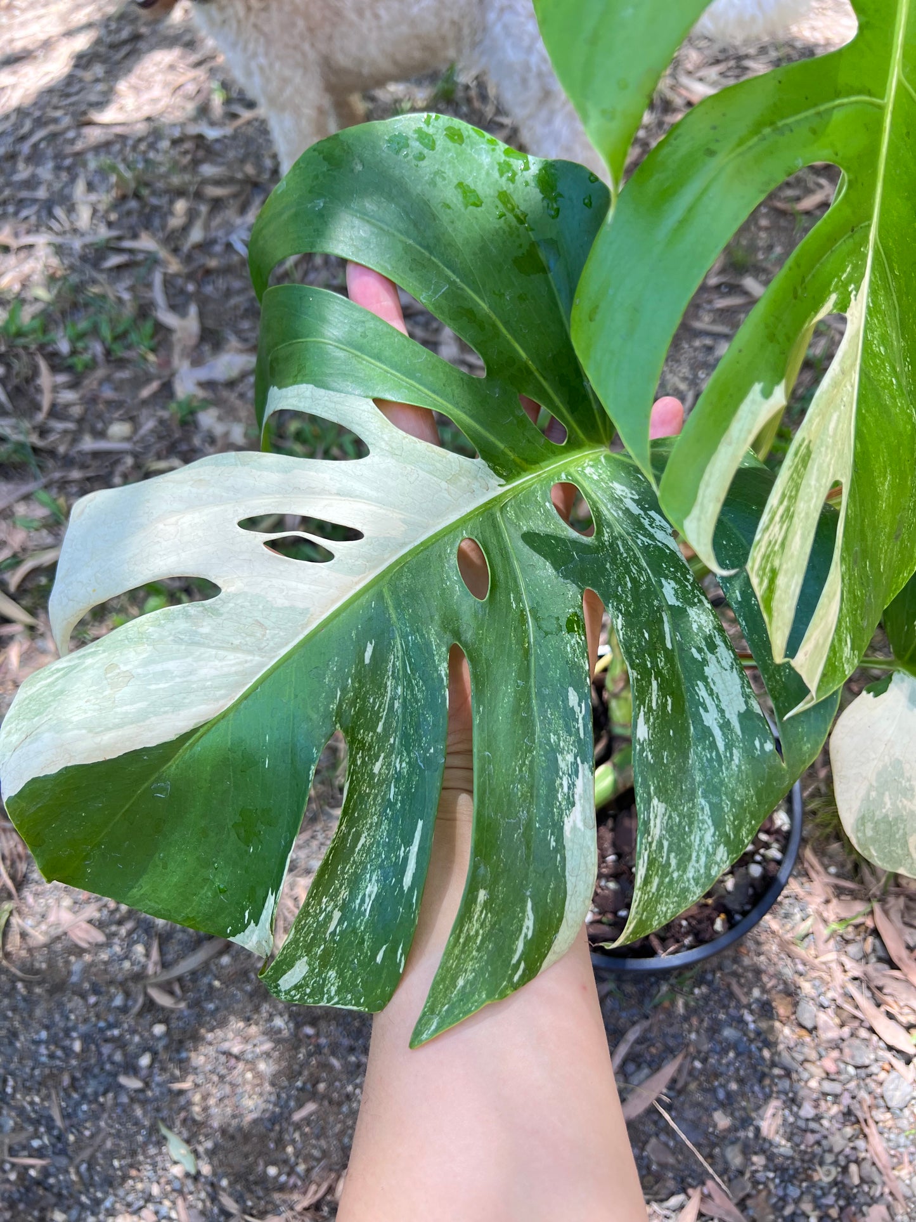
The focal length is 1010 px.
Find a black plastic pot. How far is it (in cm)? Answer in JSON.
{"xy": [731, 936], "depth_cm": 46.5}
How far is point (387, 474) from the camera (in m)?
0.331
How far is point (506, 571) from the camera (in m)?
0.327
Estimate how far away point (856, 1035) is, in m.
0.480
